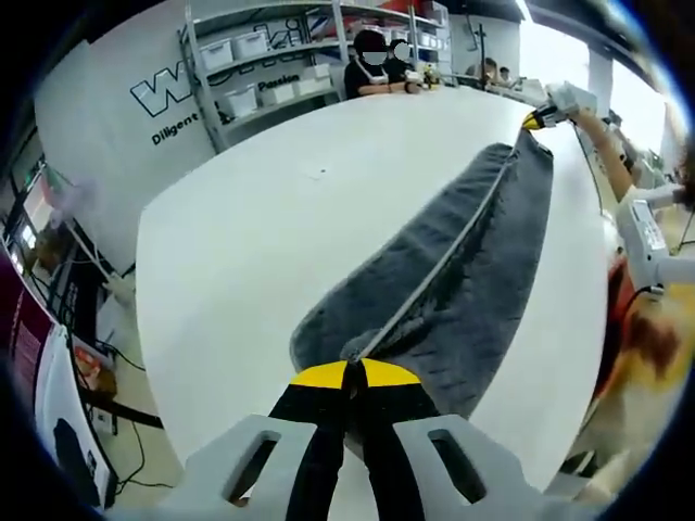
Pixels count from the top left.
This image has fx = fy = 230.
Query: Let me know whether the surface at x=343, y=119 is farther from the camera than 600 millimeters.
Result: yes
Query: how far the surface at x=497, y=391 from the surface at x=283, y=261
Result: It's about 304 millimeters.
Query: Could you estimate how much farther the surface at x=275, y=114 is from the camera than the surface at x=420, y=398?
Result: 2046 millimeters.
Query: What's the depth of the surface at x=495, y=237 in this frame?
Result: It's 256 millimeters away.
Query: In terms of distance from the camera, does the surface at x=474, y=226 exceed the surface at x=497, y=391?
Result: yes
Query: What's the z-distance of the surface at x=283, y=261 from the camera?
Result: It's about 309 millimeters away.
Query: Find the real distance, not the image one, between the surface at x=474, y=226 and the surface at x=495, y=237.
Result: Around 36 millimeters, point to point.
